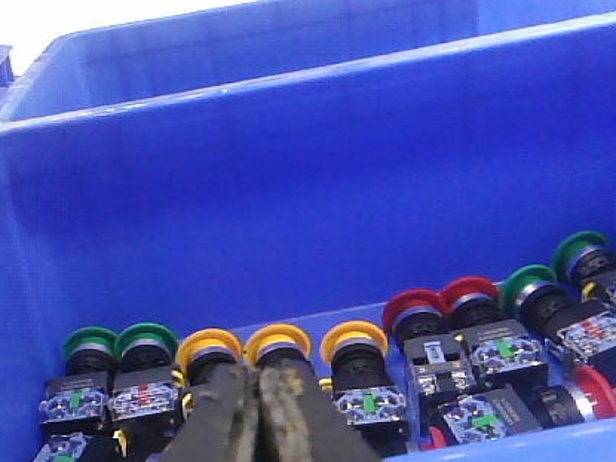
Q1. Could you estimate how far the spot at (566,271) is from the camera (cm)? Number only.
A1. 46.3

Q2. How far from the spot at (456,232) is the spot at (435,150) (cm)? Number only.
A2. 5.8

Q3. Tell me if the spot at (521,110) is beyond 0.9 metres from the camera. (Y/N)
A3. N

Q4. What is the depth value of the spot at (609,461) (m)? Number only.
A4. 0.142

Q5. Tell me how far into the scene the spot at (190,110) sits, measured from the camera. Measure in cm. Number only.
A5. 41.0

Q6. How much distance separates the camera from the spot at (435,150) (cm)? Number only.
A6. 44.2

